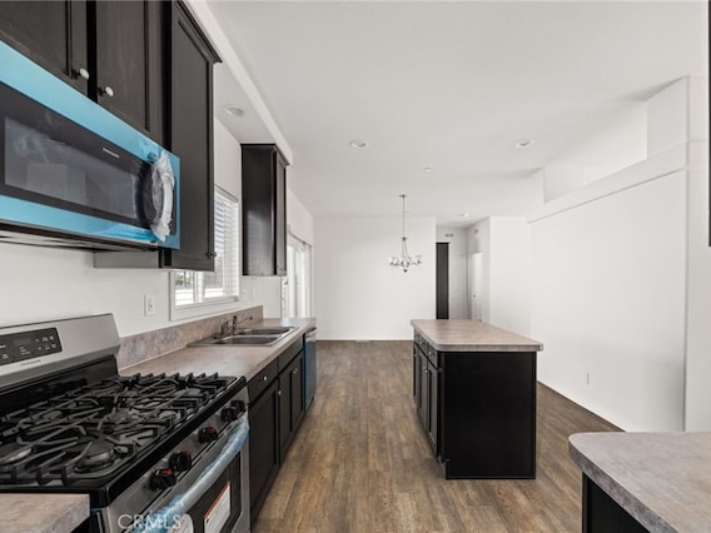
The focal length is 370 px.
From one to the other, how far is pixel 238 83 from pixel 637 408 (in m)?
4.05

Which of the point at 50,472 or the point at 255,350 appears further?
the point at 255,350

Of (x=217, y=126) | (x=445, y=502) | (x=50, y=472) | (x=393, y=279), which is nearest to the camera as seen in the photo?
(x=50, y=472)

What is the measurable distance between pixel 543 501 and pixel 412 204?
5.38 meters

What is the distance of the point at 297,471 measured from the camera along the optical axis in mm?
2707

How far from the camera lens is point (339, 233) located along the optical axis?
8.30 m

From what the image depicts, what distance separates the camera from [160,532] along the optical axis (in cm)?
97

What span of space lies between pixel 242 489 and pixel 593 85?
3388mm

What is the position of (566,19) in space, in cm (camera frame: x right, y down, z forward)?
(115, -134, 197)

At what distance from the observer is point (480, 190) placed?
5902 mm

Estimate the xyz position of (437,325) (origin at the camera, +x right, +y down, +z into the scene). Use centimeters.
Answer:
(78, 56, 347)

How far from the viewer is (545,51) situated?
2260 mm

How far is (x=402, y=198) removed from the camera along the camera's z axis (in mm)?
6432

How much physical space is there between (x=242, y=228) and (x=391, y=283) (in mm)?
5132

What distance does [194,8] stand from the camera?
1833 millimetres

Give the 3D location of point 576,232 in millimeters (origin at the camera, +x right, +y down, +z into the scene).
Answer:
(2455, -383, 4025)

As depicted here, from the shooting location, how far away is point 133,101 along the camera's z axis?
1443 millimetres

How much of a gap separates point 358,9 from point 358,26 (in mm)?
134

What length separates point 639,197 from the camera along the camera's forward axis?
311 cm

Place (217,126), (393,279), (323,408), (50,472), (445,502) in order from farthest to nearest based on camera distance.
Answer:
(393,279) → (323,408) → (217,126) → (445,502) → (50,472)

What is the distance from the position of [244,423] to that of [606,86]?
327cm

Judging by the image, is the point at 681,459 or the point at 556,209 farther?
the point at 556,209
